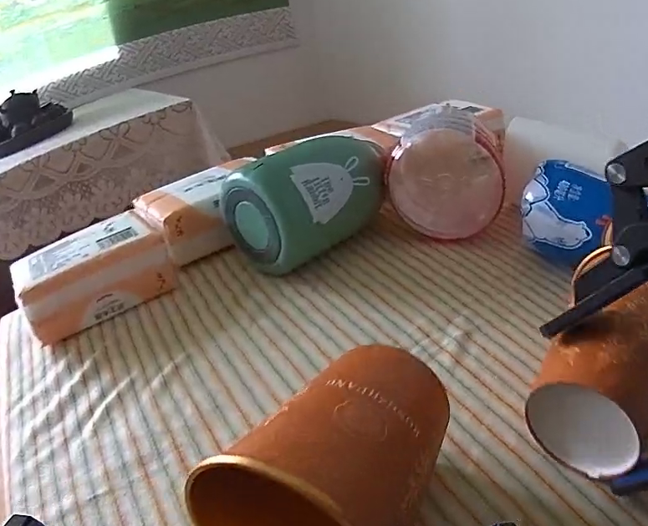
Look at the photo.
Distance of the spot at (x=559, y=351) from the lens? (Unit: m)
0.187
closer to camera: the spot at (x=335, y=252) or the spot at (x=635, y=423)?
spot at (x=635, y=423)
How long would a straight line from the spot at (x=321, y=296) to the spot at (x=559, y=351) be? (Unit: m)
0.167
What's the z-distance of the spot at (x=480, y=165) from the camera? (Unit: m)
0.330
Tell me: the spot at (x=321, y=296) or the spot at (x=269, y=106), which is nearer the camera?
spot at (x=321, y=296)
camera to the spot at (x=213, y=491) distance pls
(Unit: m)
0.151
